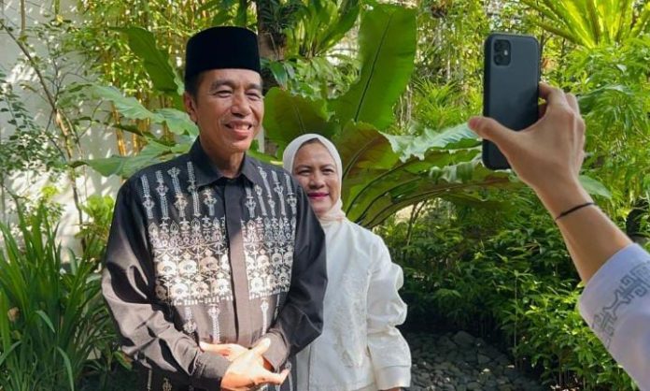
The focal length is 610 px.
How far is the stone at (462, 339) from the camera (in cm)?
406.6
